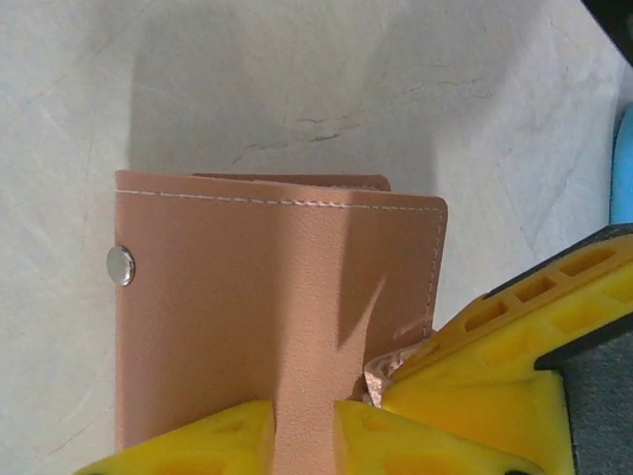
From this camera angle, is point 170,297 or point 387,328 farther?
point 387,328

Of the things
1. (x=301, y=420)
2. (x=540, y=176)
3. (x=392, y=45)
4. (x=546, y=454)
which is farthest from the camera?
(x=540, y=176)

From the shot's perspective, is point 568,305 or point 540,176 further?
point 540,176

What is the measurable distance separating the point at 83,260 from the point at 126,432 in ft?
0.105

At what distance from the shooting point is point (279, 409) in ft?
0.294

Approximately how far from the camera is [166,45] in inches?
3.53

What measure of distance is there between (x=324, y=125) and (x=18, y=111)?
2.60 inches

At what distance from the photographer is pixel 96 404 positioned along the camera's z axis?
8.4cm

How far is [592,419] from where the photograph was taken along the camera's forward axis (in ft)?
0.230

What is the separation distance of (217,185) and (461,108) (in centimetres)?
10.5

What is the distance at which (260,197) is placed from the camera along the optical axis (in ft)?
0.261

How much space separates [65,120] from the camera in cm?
7.9

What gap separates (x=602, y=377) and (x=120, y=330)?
0.257 feet

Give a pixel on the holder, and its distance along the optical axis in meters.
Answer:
(270, 284), 0.083 meters

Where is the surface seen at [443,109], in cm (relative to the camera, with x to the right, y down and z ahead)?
(3.9, -3.9, 14.6)

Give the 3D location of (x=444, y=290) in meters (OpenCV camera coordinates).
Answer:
(0.041, 0.017, 0.152)

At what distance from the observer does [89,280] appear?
8.2 centimetres

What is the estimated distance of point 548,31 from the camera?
186mm
